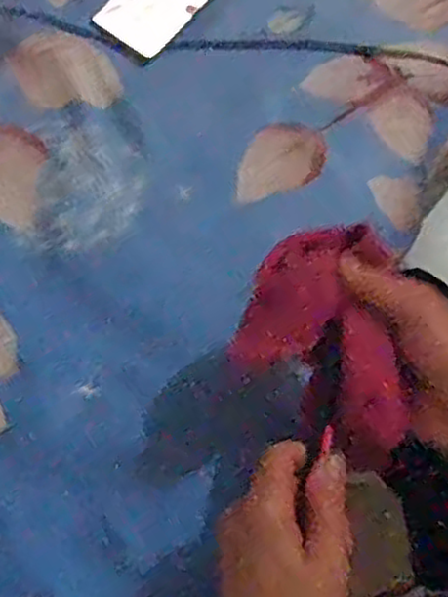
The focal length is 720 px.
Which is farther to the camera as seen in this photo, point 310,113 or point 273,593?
point 310,113

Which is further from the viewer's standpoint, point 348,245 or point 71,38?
point 71,38

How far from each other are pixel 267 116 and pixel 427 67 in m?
0.147

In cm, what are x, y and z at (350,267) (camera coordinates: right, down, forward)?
(7.8, -2.0, 45.4)

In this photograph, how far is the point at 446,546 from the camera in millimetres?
404

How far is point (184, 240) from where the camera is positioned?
0.593 metres

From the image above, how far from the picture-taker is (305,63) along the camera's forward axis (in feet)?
2.082

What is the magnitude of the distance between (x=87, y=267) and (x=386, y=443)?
269mm

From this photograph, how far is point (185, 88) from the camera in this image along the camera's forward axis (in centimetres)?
63.3

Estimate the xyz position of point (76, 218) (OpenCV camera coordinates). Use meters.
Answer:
(-0.120, -0.066, 0.579)

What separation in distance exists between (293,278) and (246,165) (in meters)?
0.174

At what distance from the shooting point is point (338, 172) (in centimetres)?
60.9

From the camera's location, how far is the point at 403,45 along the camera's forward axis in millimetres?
637

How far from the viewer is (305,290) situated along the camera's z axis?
45.9 cm

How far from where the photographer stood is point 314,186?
609 mm

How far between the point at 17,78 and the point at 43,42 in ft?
0.142

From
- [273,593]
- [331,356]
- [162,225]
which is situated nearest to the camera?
[273,593]

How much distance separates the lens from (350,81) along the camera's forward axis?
62.8 centimetres

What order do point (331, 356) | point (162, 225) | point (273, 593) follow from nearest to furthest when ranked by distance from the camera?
point (273, 593)
point (331, 356)
point (162, 225)

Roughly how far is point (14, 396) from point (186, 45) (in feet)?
1.130

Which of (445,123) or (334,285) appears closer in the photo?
(334,285)

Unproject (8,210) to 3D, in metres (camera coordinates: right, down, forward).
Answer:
(-0.175, -0.072, 0.573)

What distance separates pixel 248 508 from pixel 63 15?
0.473 m
